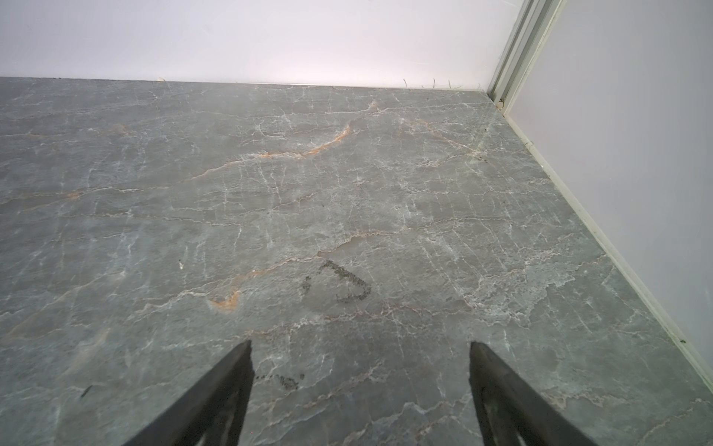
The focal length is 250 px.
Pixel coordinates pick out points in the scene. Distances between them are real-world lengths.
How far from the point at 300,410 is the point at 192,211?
17.1 cm

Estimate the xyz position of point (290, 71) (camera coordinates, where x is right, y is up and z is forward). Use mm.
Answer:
(-108, 207, 386)

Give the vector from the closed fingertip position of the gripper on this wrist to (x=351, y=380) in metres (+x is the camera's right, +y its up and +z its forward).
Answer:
(-0.004, -0.041, 0.053)

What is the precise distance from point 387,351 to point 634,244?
0.237 meters

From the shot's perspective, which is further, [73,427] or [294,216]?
[294,216]

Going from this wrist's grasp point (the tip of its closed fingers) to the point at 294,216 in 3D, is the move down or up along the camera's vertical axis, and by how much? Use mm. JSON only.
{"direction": "up", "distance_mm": 49}

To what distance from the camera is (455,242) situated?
0.213m

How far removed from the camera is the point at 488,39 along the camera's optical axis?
383mm

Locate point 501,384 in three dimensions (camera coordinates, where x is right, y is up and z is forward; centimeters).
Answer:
(4.0, -4.5, 7.1)

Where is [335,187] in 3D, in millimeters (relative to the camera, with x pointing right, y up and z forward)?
(-25, 25, 244)

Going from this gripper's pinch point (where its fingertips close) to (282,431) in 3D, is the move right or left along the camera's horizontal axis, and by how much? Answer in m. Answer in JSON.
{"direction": "left", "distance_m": 0.040}

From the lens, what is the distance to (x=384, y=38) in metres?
0.371

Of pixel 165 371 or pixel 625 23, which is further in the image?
pixel 625 23

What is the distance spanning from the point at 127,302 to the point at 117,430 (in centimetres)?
6.9

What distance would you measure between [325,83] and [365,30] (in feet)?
0.304

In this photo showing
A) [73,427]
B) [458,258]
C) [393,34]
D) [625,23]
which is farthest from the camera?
[393,34]

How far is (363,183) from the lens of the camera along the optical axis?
0.819 feet

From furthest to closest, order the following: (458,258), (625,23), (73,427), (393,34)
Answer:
1. (393,34)
2. (625,23)
3. (458,258)
4. (73,427)

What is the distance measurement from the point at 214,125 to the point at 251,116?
4.3 centimetres

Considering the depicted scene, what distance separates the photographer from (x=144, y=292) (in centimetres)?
17.2

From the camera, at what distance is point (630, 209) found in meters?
0.229

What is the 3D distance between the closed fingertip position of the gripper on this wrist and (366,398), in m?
0.069

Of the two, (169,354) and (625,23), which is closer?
(169,354)

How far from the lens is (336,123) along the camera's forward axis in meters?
0.312

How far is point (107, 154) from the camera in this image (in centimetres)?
25.3

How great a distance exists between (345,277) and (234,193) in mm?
130

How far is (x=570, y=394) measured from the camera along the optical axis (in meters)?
0.150
